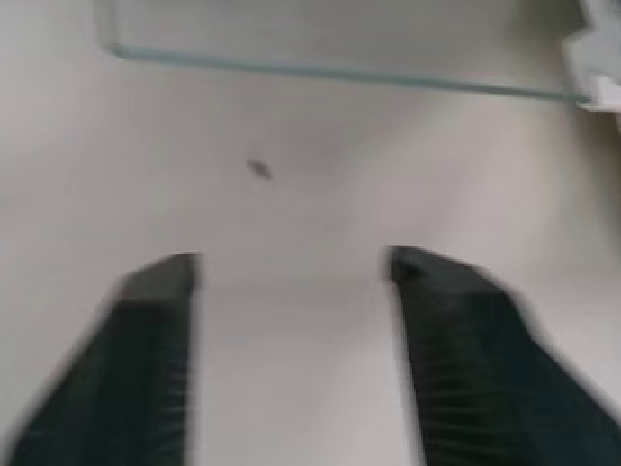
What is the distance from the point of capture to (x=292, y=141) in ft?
0.557

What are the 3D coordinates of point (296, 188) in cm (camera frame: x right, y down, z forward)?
(-0.3, -1.1, 16.5)

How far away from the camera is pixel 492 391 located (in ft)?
0.226

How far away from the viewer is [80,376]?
0.070 m

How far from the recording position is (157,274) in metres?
0.092

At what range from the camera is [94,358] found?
0.236 feet

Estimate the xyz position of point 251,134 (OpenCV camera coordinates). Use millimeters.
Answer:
(-14, -23, 165)

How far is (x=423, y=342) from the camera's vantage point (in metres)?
0.086

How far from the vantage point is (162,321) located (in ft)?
0.252

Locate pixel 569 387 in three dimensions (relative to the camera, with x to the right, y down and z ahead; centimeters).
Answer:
(2.5, 1.5, 7.0)

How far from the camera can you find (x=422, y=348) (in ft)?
0.283

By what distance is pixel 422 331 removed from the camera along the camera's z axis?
0.086 meters
